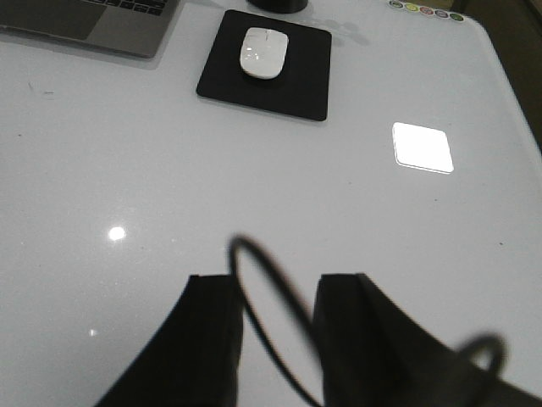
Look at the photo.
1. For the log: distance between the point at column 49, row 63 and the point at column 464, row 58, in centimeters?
59.2 centimeters
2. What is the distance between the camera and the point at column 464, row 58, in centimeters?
66.0 centimeters
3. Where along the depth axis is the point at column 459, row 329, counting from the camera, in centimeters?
37.2 centimeters
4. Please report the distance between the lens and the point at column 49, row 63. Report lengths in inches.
19.5 inches
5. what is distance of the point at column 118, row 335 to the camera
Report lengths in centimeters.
32.2 centimeters
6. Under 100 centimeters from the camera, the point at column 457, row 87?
yes
